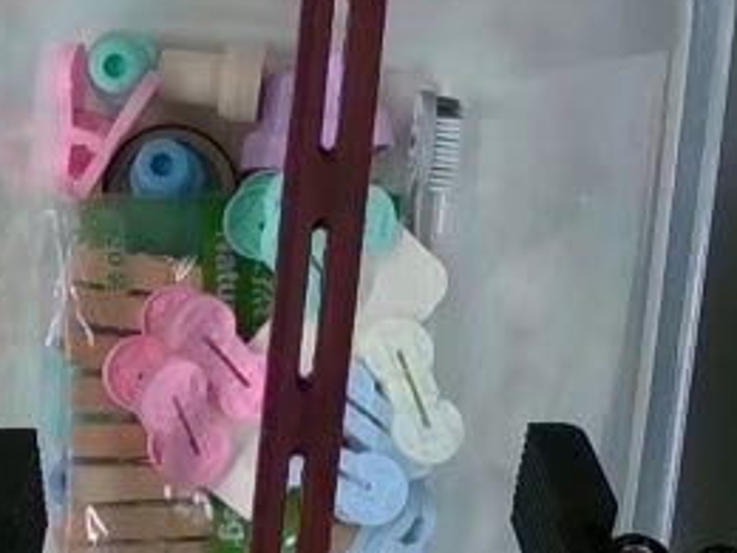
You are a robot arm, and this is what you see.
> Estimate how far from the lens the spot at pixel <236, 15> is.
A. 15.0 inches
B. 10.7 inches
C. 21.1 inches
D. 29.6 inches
A
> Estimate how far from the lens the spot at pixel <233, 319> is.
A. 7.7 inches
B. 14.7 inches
B
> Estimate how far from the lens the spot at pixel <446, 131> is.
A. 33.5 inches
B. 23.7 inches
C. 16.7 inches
C
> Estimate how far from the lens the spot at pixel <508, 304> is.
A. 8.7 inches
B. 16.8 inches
B
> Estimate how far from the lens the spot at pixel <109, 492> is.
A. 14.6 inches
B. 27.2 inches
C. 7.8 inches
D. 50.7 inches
A
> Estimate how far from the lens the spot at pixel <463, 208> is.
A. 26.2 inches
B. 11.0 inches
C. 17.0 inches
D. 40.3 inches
C
